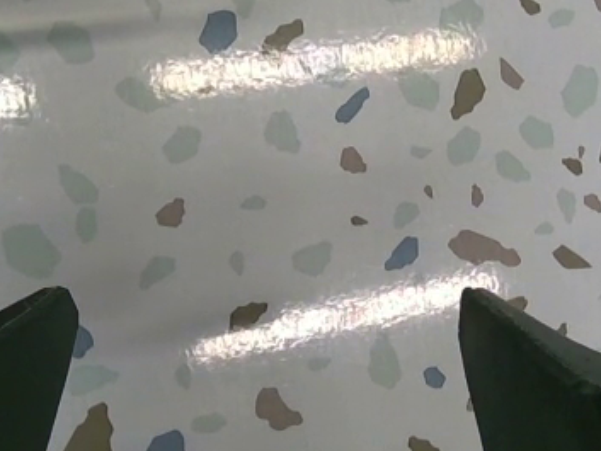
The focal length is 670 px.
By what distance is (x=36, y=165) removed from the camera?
0.698ft

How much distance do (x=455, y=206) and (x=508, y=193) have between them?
0.023 meters

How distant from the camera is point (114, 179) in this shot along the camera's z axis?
0.719ft

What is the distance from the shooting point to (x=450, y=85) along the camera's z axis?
246 mm

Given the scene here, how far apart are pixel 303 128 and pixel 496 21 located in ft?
0.284

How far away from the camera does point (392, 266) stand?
9.71 inches

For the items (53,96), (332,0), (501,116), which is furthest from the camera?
(501,116)

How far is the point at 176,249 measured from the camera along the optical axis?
8.91 inches

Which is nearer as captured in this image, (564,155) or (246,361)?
(246,361)

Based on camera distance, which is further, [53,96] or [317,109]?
[317,109]

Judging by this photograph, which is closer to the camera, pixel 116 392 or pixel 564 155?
pixel 116 392

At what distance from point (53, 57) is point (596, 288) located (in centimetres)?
22.3

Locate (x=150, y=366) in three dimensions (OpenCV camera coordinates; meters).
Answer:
(-0.051, 0.048, 0.228)

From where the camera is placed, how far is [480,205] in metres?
0.253

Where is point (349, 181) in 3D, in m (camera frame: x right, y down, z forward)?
(0.018, -0.016, 0.240)

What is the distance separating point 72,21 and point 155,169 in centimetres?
5.5

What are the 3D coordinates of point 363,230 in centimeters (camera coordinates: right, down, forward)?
(2.3, 0.2, 24.3)

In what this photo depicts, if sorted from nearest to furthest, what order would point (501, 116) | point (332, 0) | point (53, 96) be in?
point (53, 96) → point (332, 0) → point (501, 116)

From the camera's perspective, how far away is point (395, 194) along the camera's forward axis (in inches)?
9.63

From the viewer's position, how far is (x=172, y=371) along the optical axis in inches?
9.04

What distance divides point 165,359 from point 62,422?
39 mm

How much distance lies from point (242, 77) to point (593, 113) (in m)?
0.142

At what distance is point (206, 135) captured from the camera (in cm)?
22.6
